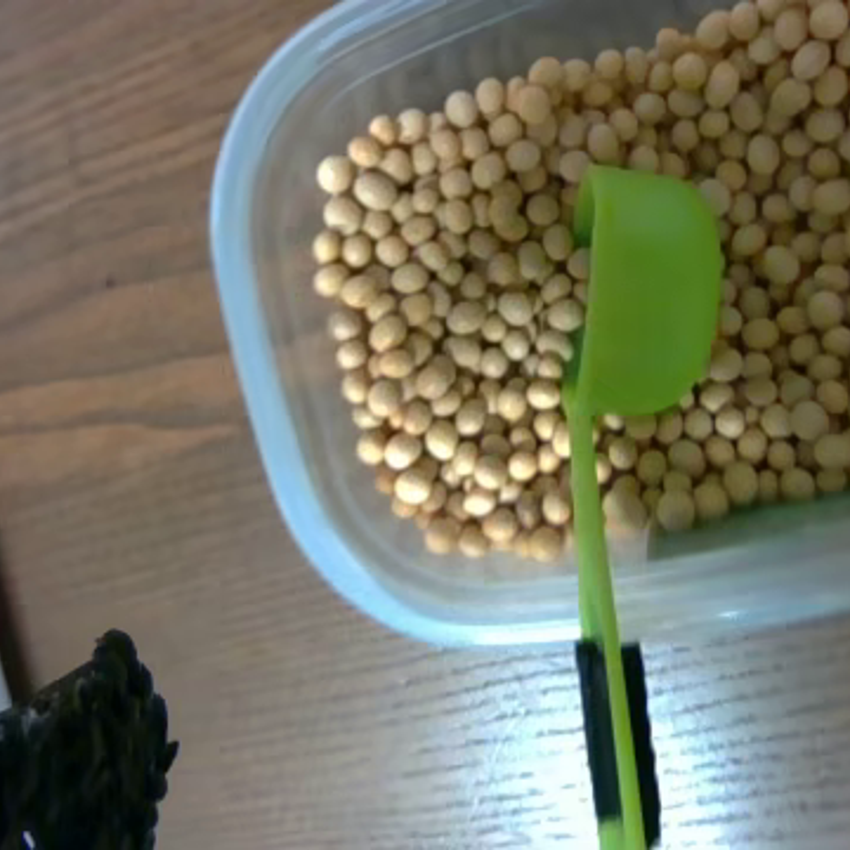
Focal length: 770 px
Q: Along the line the hand is pointing, how far ahead of the fingertips does the scoop located at (645, 223) lie?
A: ~5.9 cm
Q: Based on this wrist cam shot, is the scoop located at (645, 223) left of where the TCP is now? (yes/no)
A: no
